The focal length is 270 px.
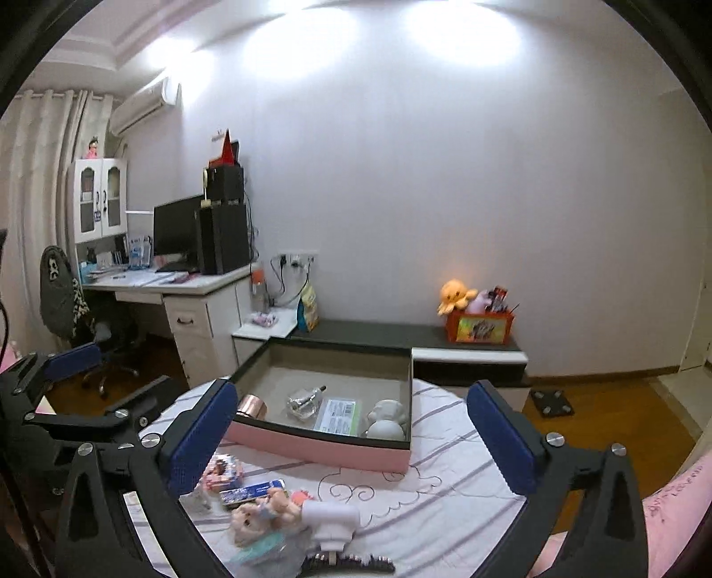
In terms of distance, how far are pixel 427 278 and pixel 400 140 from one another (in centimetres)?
73.0

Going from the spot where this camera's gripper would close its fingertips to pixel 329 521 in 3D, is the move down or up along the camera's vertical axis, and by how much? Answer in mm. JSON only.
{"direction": "down", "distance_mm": 157}

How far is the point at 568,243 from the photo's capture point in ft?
3.715

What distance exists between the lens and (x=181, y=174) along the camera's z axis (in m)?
1.479

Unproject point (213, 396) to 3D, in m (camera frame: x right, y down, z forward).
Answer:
(-0.050, 0.034, 0.088)

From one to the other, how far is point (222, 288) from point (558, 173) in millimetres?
1853

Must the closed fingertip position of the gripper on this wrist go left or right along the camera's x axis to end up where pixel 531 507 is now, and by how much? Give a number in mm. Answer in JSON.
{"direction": "right", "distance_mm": 42}

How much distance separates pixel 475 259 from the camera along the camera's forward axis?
4.231ft

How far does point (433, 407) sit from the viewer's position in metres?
0.388

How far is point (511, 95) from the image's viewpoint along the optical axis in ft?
3.150

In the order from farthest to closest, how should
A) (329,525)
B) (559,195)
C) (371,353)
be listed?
(559,195)
(371,353)
(329,525)

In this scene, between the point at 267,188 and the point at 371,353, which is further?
the point at 267,188

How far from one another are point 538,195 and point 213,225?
1.663 meters

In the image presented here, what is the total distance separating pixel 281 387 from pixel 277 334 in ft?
2.818

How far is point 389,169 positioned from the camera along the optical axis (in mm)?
1246

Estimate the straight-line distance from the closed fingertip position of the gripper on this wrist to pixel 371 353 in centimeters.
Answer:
35.9

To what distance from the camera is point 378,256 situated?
139.2 cm

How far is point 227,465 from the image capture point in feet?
0.852

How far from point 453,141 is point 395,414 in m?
1.337

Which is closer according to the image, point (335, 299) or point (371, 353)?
point (371, 353)

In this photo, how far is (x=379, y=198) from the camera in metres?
1.301

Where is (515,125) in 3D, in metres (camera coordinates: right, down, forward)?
(0.875, -0.948, 1.017)

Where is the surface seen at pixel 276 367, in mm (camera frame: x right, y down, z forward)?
(-142, 121, 508)

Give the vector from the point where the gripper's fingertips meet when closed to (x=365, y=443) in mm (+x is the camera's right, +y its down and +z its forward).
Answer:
(15, 116, 146)

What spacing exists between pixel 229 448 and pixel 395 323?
1238mm

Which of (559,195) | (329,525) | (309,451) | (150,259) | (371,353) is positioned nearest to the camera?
(329,525)
